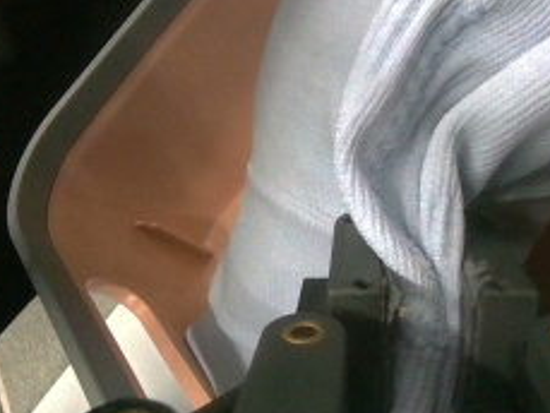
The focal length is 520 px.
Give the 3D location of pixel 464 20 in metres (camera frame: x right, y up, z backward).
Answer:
(0.030, 0.030, -0.081)

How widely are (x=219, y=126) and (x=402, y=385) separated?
0.551ft

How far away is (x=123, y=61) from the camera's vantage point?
20.6 cm

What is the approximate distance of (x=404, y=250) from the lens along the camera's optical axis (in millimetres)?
83

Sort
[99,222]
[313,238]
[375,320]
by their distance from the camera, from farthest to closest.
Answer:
[99,222] > [313,238] > [375,320]

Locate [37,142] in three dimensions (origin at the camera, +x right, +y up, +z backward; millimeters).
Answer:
(-83, 22, -200)

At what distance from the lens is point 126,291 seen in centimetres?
18.9

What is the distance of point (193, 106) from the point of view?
0.730 ft

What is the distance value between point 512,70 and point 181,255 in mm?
174

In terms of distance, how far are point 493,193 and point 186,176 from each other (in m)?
0.16

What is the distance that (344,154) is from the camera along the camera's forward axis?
0.283 feet

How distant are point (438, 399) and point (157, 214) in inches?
6.69

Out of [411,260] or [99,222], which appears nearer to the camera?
[411,260]

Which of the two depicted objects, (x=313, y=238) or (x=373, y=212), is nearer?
(x=373, y=212)

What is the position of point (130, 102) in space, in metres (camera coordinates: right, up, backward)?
(-0.053, 0.040, -0.211)

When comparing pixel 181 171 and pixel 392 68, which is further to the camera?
pixel 181 171

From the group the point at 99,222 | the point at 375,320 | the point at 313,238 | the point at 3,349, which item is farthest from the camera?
the point at 3,349

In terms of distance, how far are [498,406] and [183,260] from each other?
17.0 centimetres

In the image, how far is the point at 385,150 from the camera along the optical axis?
0.287ft

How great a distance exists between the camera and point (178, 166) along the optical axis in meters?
0.23

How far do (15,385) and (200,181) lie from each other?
1.34m

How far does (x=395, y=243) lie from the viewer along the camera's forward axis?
0.273 ft

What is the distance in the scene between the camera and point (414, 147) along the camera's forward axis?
0.285 feet
